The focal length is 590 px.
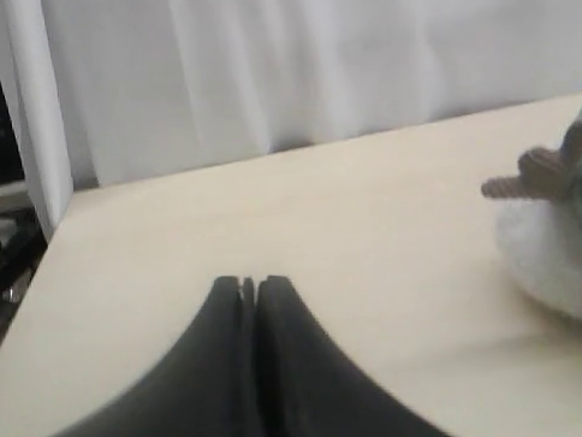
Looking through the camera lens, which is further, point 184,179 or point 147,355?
point 184,179

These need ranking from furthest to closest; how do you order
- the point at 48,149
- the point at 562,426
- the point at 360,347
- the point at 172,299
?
the point at 48,149 → the point at 172,299 → the point at 360,347 → the point at 562,426

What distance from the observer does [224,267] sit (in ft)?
1.670

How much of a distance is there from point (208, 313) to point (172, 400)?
27 millimetres

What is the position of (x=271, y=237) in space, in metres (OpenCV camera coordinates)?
(-0.018, 0.017, 0.539)

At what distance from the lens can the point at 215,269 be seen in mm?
512

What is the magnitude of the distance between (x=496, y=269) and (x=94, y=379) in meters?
0.301

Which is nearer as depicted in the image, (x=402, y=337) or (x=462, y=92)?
(x=402, y=337)

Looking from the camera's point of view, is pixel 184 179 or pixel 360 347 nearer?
pixel 360 347

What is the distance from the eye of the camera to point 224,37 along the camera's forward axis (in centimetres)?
61.3

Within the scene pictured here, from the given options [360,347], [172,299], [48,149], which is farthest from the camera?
[48,149]

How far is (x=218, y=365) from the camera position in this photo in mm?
81

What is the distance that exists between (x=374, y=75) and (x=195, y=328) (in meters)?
0.613

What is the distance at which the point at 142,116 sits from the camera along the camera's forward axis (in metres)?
0.643

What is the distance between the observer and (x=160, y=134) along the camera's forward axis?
658mm

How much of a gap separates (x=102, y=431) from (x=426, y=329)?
36.8 centimetres

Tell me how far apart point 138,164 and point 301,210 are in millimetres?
218

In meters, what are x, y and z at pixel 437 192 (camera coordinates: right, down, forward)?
(0.137, -0.025, 0.565)

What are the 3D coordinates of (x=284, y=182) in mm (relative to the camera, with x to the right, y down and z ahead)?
(-7, -39, 632)

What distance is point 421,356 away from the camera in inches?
15.26

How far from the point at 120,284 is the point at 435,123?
0.408 metres

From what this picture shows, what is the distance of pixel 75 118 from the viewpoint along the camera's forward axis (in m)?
0.633

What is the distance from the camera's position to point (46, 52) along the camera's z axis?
0.572m
